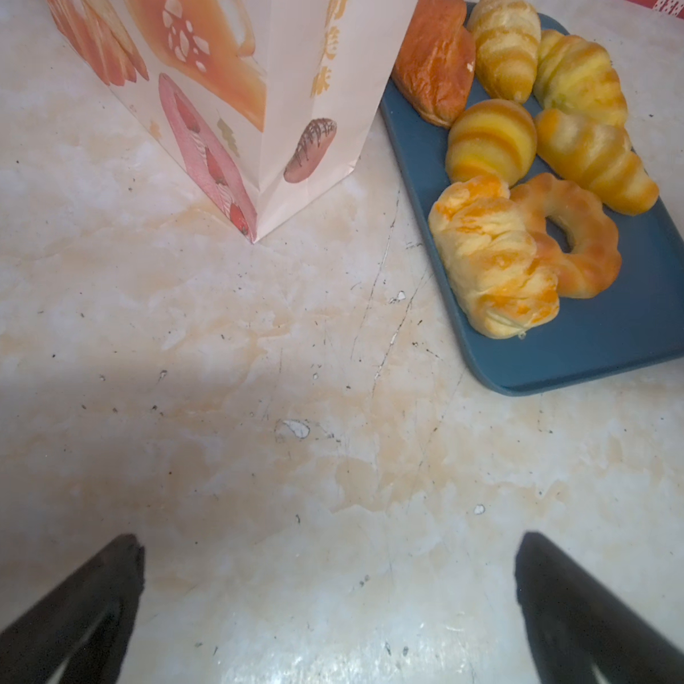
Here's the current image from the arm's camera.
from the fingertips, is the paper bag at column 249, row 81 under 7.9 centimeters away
No
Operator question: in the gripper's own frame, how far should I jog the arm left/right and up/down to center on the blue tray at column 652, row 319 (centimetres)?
right: 28.4, then down: 4.9
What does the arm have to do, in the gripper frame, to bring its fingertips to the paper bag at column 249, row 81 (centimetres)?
left: 3.2, then up: 10.6, then forward: 13.7
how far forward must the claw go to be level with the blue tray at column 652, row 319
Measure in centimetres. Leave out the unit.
23.9
